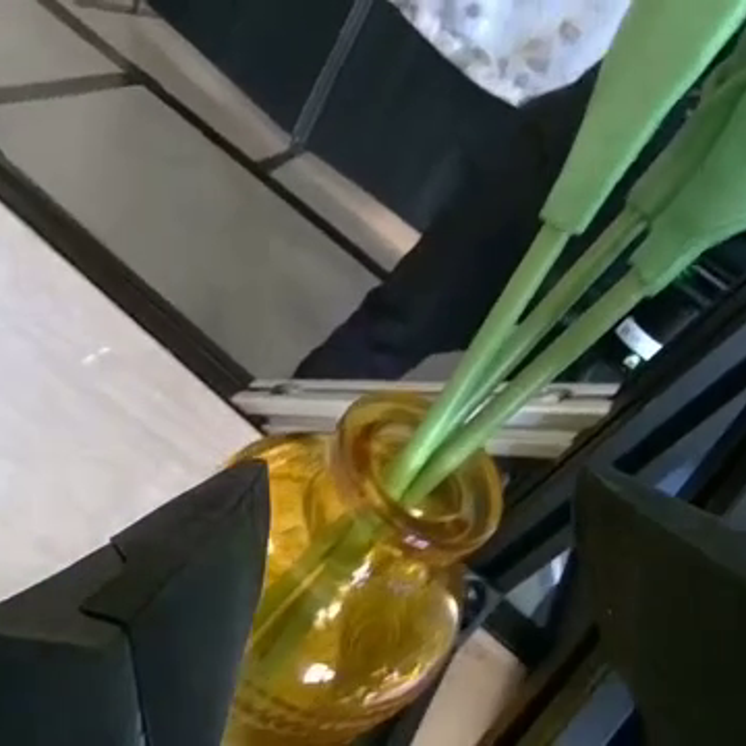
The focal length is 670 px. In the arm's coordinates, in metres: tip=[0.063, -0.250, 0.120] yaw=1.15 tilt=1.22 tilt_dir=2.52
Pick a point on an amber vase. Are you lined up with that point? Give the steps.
Amber vase: at (367, 550)
Where the gripper would land if lowered straight down: (405, 526)
Error right in the picture ≈ -0.005 m
Error up in the picture ≈ -0.003 m
Picture right, in the arm's axes = (cos(yaw), sin(yaw)) = (cos(1.15), sin(1.15)) = (0.408, 0.913)
Picture up, in the arm's axes = (-sin(yaw), cos(yaw)) = (-0.913, 0.408)
Move = error right × picture right + error up × picture up = -0.005 × (0.408, 0.913) + (-0.003) × (-0.913, 0.408) = (0.001, -0.006) m
Target = tip + move = (0.063, -0.250) + (0.001, -0.006) = (0.064, -0.256) m
Length of the move = √(0.001² + (-0.006)²) = 0.006 m
Lined up (within 0.02 m)? 0.006 < 0.02, so yes
